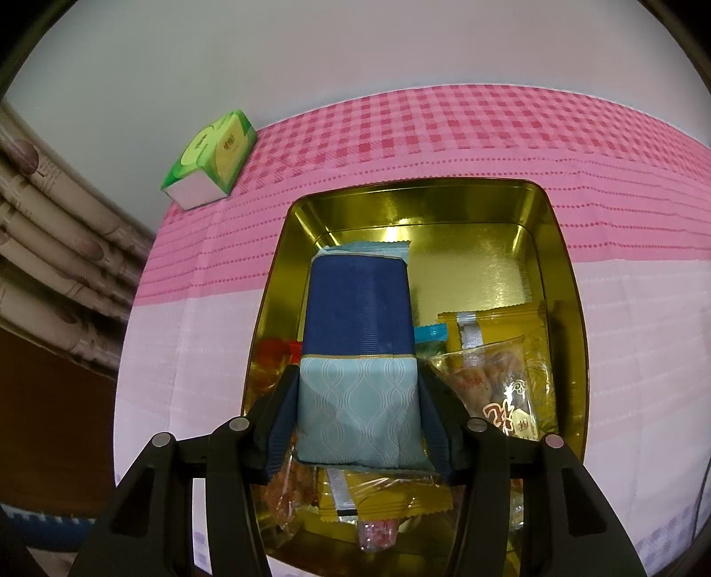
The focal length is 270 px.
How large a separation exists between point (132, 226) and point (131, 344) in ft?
1.754

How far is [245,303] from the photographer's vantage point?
0.739 ft

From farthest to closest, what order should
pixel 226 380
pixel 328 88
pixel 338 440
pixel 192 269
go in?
pixel 328 88 → pixel 192 269 → pixel 226 380 → pixel 338 440

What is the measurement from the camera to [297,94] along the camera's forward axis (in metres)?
0.312

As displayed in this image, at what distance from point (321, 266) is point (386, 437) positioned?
81 millimetres

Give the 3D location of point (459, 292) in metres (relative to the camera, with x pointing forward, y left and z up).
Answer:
(0.173, -0.068, 0.006)

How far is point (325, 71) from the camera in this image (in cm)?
27.7

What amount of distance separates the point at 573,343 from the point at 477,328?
0.057 m

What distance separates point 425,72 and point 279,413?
16.31 inches

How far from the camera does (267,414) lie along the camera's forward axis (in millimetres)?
82

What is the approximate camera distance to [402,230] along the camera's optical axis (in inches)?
7.93

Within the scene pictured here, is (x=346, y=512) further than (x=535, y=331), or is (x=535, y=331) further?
(x=535, y=331)

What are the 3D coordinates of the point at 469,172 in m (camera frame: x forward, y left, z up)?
(0.210, -0.100, 0.115)

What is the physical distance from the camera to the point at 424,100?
0.894 feet

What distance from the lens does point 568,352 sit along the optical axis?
112 mm

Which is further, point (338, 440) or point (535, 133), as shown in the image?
point (535, 133)

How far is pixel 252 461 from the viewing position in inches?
2.52

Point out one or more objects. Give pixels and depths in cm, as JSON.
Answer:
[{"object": "navy-and-teal snack pack", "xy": [359, 351], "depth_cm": 10.9}, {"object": "green tissue box", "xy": [211, 160], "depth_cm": 26.4}, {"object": "gold tin", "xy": [573, 311], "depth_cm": 10.6}]
